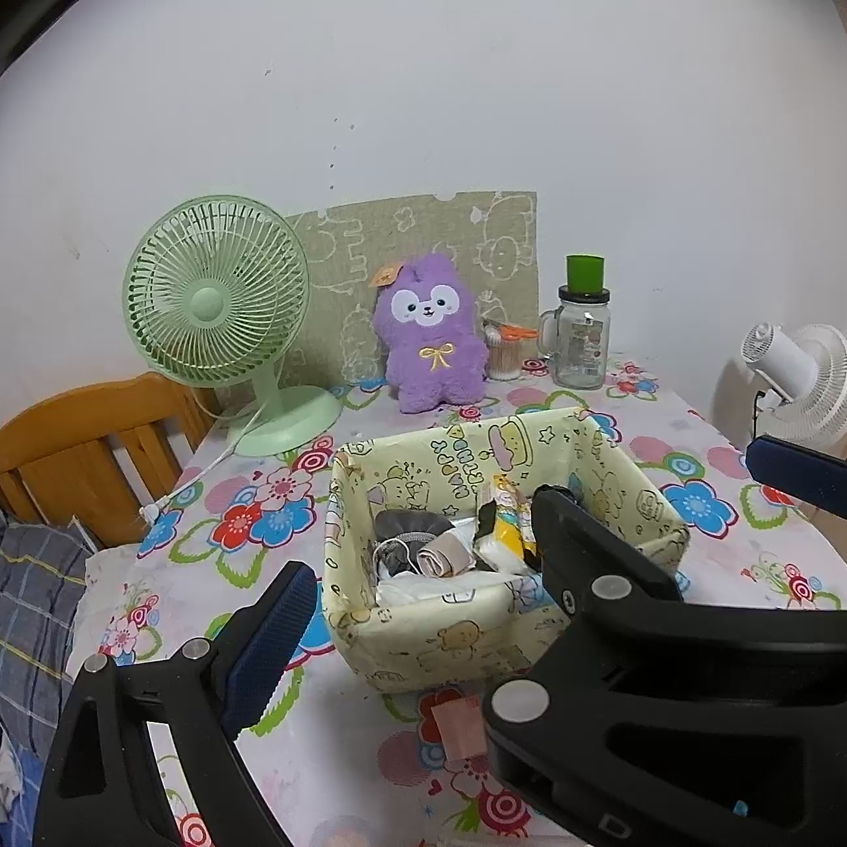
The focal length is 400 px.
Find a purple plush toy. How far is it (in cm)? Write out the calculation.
Location: (425, 313)
Edges: (385, 344), (473, 323)
Size in the image = √((473 − 385)² + (344 − 323)²) = 90 px
Physical size ≈ 11.9 cm
Distance = focal length × physical size / size in the image = 400 × 11.9 / 90 = 52.9 cm
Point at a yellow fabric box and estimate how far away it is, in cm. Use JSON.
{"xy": [493, 631], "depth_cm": 18.0}
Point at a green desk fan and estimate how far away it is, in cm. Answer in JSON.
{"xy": [215, 287], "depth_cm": 30.9}
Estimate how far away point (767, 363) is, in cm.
55.3
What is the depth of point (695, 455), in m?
0.403
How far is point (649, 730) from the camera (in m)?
0.042
